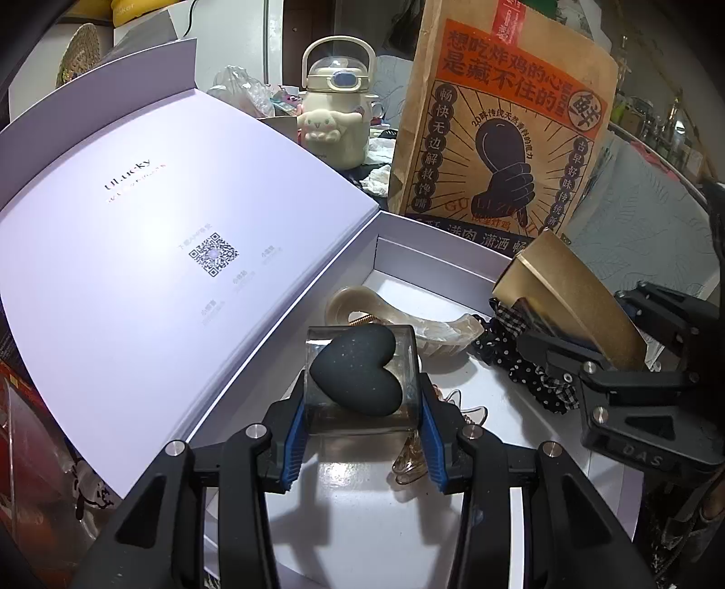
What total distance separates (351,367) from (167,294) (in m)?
0.09

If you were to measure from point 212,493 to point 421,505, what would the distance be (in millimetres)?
107

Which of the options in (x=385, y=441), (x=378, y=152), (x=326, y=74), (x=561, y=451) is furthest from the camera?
(x=378, y=152)

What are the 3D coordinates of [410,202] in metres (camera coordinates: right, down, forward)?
(0.035, -0.075, 0.190)

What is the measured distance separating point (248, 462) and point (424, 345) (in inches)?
4.38

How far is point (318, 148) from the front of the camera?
30.8cm

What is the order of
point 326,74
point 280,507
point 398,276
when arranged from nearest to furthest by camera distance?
point 280,507 → point 398,276 → point 326,74

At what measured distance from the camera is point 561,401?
0.464ft

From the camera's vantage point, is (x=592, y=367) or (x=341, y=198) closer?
(x=592, y=367)

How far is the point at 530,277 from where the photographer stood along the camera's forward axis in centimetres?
12.4

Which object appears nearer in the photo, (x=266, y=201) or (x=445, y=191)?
(x=266, y=201)

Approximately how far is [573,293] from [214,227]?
0.19 m

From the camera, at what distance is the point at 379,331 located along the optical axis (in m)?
0.10

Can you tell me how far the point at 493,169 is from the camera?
166 millimetres

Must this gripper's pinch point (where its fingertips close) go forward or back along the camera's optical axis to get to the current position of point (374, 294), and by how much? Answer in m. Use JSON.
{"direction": "forward", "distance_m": 0.019}

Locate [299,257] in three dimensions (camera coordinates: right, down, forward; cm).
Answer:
(-3.2, -2.5, 13.8)

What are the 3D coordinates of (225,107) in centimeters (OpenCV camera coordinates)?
(-11.2, -16.5, 16.5)

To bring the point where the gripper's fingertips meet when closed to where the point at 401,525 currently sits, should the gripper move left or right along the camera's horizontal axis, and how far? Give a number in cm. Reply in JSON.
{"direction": "right", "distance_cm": 2.1}

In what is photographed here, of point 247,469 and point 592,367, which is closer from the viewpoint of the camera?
point 247,469

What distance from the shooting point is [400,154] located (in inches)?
7.73

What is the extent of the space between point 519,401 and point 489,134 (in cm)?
18.1

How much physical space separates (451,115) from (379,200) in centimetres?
16.9

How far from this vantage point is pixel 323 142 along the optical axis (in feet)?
0.98

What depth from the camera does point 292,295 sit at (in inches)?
5.06

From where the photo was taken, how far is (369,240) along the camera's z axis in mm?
187

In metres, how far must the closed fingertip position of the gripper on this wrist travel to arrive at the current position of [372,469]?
0.05

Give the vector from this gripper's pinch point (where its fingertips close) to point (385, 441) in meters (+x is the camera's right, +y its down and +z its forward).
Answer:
(0.013, 0.040, 0.011)
